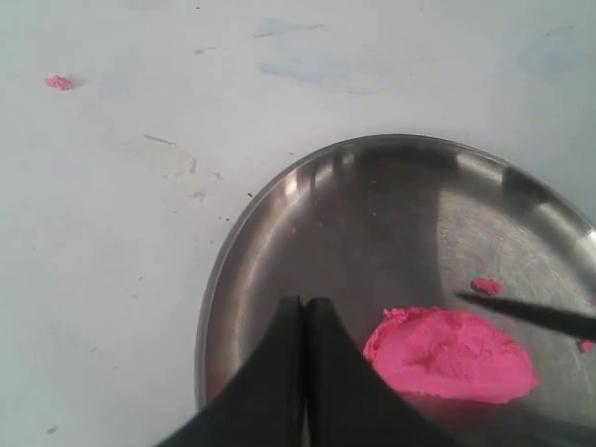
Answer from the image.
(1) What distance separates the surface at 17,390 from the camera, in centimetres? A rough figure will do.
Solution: 18
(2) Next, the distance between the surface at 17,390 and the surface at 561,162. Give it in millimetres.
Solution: 346
